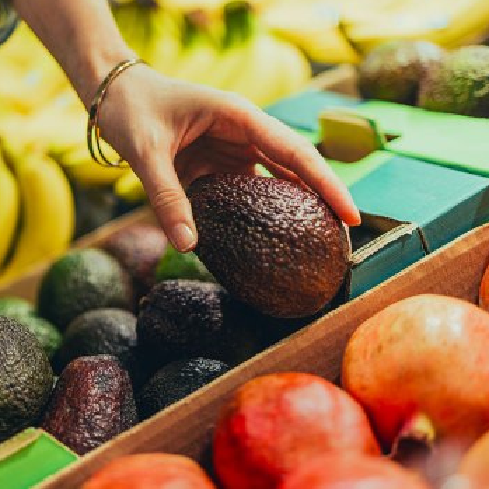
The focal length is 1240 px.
Operator: Is the ripe dark avocado at <269, 243> less than 50 cm from the camera?
Robot: no
Operator: Guess how far the pomegranate at <433, 370> is from the lens.
Robot: 60.0 cm
Operator: From the camera, how far is pixel <108, 105>?
Robot: 77.0 cm
